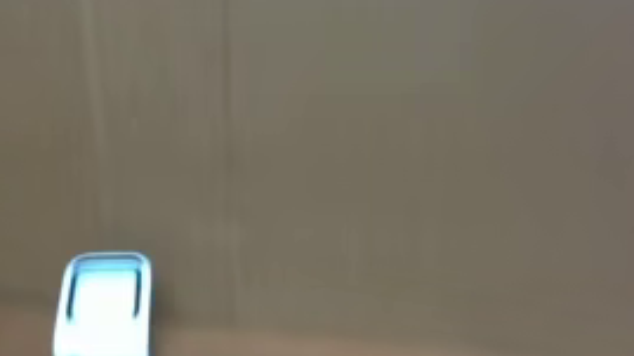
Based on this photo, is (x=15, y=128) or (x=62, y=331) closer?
(x=62, y=331)

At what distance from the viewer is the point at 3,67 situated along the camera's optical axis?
2.463 ft

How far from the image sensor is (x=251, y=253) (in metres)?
0.789

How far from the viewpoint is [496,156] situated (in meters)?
0.717

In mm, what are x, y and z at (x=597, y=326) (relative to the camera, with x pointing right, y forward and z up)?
(255, 764, -140)

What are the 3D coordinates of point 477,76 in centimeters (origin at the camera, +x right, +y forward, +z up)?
(13.0, 69.3, 8.4)

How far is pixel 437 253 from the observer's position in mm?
760

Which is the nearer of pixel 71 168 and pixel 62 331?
pixel 62 331

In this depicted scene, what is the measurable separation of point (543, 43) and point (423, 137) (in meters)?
0.122

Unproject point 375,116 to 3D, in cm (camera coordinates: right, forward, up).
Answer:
(4.9, 71.7, 5.4)

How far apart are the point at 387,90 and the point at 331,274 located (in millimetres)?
196

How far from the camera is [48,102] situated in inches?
29.86

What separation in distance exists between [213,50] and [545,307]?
394mm

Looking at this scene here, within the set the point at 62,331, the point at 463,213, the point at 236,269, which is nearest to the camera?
the point at 62,331

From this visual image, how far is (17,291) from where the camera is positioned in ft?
2.809

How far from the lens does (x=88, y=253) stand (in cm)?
82.0

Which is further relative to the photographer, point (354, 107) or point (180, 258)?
point (180, 258)

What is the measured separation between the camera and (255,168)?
29.63 inches

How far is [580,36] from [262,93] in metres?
0.265

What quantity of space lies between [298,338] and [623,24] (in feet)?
1.348

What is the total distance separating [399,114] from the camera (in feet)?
2.343

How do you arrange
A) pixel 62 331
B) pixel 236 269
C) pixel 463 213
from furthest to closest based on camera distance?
pixel 236 269, pixel 463 213, pixel 62 331

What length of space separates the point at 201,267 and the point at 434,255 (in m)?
0.237
